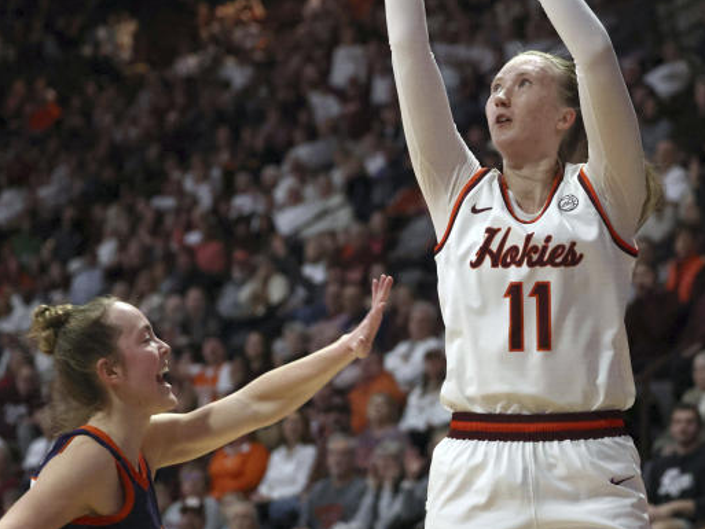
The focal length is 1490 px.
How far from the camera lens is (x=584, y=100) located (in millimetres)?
3199

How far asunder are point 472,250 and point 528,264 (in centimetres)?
15

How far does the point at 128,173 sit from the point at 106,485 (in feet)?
44.9

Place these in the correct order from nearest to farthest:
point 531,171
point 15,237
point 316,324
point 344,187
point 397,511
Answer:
point 531,171, point 397,511, point 316,324, point 344,187, point 15,237

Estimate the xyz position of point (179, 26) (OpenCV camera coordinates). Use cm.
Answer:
(-233, -320, 2017)

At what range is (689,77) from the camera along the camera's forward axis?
40.7 feet

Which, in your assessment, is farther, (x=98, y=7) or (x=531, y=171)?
(x=98, y=7)

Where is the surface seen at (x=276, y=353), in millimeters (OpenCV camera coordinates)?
(-597, 707, 11847)

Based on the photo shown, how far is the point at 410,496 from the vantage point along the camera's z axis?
29.7 feet

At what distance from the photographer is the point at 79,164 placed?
57.3 ft

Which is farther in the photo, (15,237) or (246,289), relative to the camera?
(15,237)

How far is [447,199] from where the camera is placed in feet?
11.2

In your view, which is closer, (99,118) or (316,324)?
(316,324)

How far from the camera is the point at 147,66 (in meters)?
19.7

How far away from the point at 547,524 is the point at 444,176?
0.86m

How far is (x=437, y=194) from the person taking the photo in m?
3.42

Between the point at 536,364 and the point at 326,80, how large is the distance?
44.3 feet

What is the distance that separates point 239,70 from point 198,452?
46.5 ft

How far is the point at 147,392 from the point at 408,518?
5.53 m

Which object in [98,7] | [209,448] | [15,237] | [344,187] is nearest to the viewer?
[209,448]

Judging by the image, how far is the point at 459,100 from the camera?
13891 mm

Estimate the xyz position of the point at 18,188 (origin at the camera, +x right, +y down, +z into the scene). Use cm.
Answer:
(-387, -88, 1748)

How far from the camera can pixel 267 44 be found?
18.2 metres
